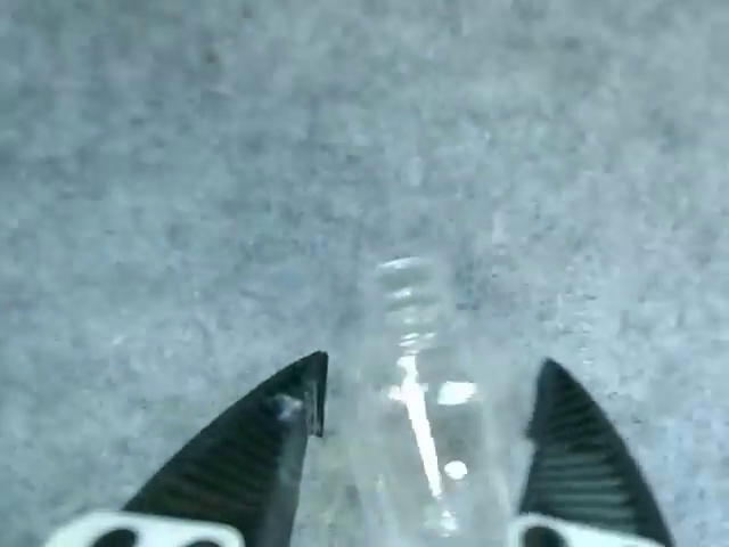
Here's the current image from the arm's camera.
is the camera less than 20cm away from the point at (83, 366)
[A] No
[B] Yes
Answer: B
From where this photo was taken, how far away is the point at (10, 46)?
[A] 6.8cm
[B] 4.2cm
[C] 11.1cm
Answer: C
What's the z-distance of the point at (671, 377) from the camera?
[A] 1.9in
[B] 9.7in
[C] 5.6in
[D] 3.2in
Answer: C
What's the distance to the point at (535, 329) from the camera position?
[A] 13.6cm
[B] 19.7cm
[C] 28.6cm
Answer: A
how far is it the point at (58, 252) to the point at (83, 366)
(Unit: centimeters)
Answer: 3.1cm.
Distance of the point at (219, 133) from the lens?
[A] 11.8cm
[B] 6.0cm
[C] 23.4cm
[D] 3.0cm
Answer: A
